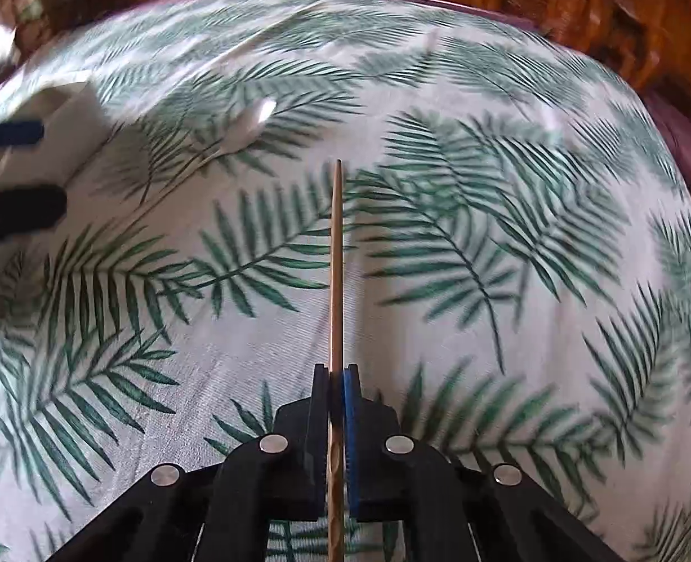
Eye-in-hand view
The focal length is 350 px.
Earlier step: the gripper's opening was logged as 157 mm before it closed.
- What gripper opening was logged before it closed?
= The logged gripper opening was 157 mm.
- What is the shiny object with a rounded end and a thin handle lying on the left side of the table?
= It is a spoon.
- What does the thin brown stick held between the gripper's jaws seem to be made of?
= Probably wood
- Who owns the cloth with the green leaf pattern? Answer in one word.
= Unknown
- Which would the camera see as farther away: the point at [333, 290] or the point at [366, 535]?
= point at [333, 290]
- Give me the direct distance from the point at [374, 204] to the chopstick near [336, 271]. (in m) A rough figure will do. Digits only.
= 0.05
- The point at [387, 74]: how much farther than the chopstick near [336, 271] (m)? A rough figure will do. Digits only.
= 0.10
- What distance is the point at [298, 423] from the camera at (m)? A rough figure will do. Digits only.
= 0.09
